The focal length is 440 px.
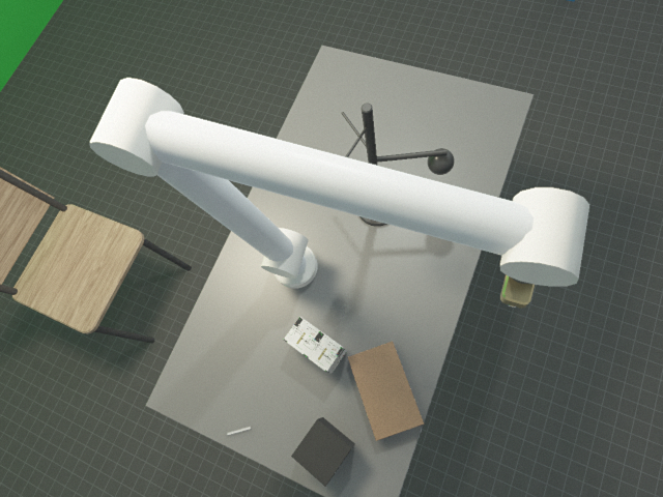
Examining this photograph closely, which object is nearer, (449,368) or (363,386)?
(363,386)

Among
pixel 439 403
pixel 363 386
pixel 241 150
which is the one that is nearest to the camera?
pixel 241 150

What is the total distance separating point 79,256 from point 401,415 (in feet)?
4.764

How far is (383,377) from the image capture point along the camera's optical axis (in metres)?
1.006

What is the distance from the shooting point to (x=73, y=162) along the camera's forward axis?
249.6 centimetres

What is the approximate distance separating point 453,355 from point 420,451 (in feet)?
1.356

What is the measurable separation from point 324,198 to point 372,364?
1.926 feet

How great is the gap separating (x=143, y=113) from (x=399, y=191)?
13.11 inches

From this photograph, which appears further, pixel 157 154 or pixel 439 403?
pixel 439 403

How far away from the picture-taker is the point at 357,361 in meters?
1.024

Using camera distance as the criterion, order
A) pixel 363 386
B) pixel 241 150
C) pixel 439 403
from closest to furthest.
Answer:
pixel 241 150, pixel 363 386, pixel 439 403

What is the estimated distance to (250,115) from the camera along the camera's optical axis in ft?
7.939

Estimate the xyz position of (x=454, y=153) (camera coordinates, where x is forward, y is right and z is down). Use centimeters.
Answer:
(119.0, 33.2, -25.6)

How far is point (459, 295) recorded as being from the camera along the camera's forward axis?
1073mm

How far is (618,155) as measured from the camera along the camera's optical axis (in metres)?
2.051

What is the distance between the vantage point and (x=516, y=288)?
656 millimetres

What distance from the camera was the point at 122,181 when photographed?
2.406m

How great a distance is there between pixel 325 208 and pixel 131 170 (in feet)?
2.103

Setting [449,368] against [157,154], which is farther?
[449,368]

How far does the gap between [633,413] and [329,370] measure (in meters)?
1.435

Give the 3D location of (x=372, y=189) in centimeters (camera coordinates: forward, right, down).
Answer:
(52.8, 4.9, -7.0)

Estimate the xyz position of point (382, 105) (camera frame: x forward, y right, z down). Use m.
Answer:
(1.269, 0.148, -0.413)

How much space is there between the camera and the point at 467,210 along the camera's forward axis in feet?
1.699
